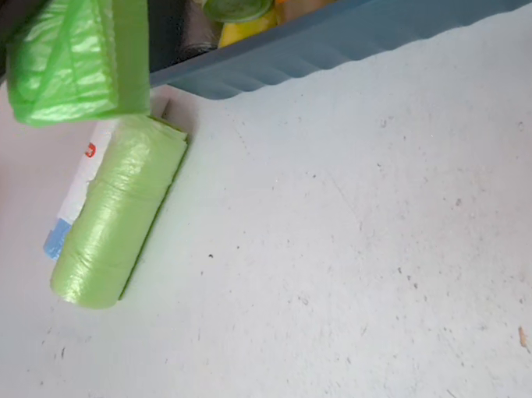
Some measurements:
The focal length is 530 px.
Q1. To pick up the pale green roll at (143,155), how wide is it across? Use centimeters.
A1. 4.9 centimeters.

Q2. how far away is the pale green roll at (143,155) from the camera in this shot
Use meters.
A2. 0.375 meters.

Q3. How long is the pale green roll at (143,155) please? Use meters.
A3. 0.136 meters.

